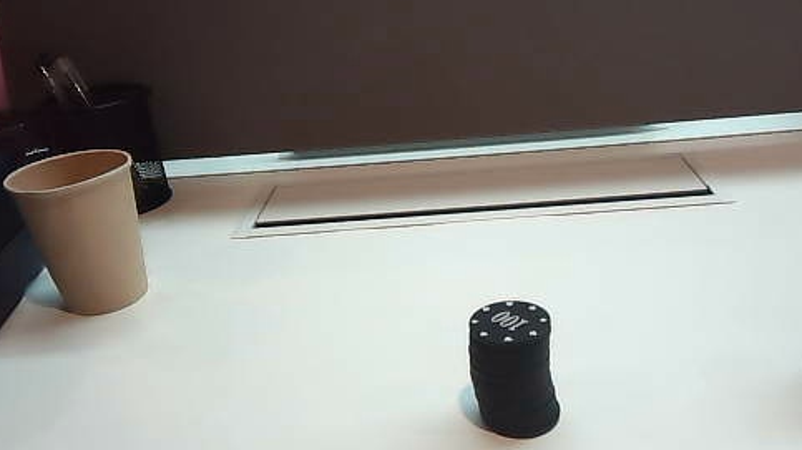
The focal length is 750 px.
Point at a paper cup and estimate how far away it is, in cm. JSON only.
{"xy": [72, 196], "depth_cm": 45.4}
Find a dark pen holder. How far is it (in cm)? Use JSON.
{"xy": [117, 122], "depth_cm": 62.5}
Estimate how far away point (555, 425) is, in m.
0.361
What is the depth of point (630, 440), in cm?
34.8
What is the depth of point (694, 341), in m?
0.417
